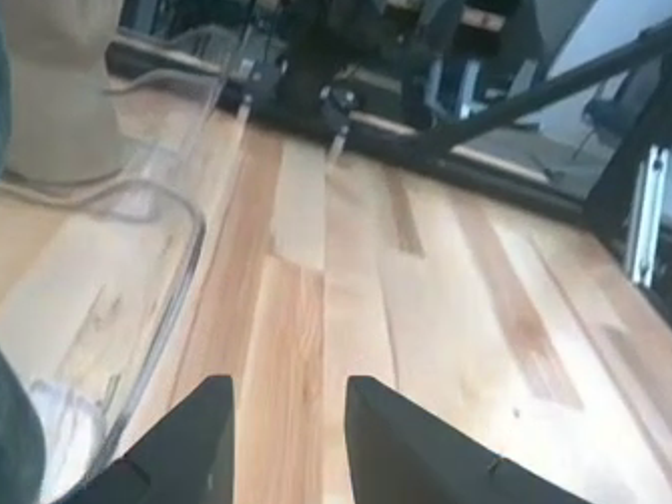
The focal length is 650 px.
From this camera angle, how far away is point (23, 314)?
30.7 centimetres

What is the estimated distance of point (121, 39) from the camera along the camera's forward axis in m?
0.78

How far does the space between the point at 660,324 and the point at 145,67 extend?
22.45 inches

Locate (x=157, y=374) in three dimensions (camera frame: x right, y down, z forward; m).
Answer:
(-0.088, 0.060, 0.308)

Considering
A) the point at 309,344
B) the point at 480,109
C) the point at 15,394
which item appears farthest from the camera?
the point at 480,109

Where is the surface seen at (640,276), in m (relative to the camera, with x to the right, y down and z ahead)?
(0.299, 0.026, 0.698)

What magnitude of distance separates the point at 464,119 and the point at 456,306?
0.30 metres

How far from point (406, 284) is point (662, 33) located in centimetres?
40.4

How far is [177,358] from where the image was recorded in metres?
0.33

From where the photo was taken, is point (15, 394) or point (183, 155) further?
point (183, 155)

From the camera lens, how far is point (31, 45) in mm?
391

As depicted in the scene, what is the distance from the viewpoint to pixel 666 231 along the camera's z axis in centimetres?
81.5

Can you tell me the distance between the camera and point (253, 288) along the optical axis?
415 millimetres

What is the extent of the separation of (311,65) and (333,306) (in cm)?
35.1

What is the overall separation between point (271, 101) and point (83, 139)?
0.30 metres

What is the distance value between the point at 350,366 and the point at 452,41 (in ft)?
0.98

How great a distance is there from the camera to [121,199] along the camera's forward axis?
450 mm

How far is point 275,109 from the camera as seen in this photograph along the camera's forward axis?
0.71 m

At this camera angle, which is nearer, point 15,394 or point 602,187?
point 15,394

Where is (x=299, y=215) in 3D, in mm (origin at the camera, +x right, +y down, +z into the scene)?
(-32, -29, 538)

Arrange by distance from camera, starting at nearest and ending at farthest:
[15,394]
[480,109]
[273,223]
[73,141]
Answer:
[15,394], [73,141], [273,223], [480,109]

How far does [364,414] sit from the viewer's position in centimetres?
9.4

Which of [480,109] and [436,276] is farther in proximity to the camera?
[480,109]
